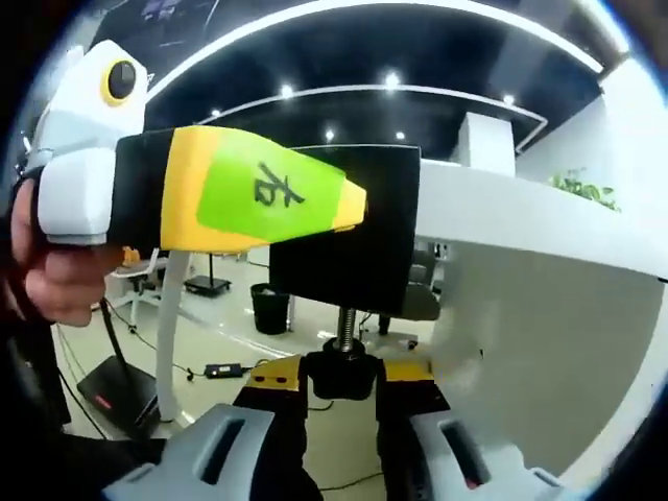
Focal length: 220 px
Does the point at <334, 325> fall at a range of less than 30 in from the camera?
nope
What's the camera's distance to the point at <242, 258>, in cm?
approx. 337.9 cm
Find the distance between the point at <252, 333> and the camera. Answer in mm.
approx. 1284 mm
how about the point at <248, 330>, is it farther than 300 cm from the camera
nope
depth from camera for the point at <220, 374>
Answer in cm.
approx. 79.9 cm
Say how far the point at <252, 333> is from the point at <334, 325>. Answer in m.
approx. 0.608 m
